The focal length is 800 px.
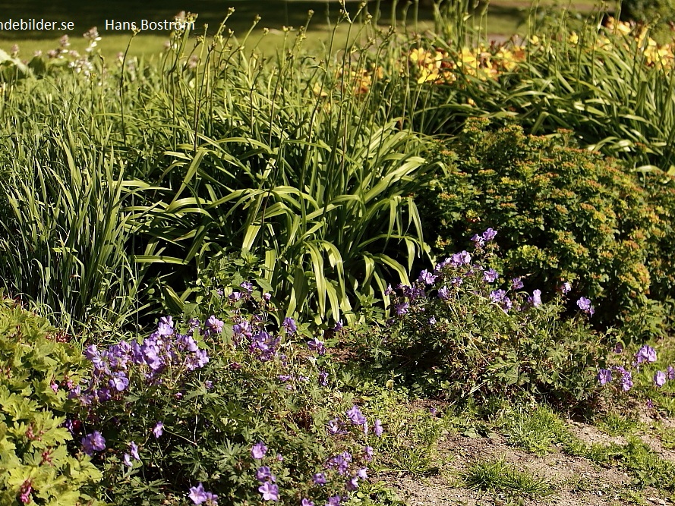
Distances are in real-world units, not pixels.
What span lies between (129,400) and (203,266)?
1288 millimetres

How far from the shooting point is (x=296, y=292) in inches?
151

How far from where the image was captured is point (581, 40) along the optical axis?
5.55 meters

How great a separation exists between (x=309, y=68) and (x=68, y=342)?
11.8ft

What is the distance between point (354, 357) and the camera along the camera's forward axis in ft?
12.3

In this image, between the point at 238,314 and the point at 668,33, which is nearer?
the point at 238,314

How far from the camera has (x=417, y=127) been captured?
528 centimetres

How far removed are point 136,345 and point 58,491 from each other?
1.93ft

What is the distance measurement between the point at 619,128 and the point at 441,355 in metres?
2.39

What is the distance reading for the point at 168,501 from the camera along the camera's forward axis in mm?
2802

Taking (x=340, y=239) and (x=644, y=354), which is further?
(x=340, y=239)

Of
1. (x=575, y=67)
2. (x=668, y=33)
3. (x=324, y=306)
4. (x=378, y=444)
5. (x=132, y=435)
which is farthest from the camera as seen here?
(x=668, y=33)

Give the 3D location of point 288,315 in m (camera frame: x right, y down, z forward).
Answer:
(-0.23, 0.29, 3.72)

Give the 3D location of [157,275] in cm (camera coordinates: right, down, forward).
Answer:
(-89, 11, 396)

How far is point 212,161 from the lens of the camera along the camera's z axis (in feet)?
13.6

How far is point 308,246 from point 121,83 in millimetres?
1296

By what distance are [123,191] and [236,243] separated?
23.6 inches

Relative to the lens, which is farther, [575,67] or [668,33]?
[668,33]

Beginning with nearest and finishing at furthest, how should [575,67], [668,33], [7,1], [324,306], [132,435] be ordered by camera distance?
[132,435]
[324,306]
[575,67]
[668,33]
[7,1]

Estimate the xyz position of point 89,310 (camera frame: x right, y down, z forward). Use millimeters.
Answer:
(-1092, 254, 3539)

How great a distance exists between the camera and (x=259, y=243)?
4021mm

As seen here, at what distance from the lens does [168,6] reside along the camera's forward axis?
46.4ft

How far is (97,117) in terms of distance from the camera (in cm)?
448
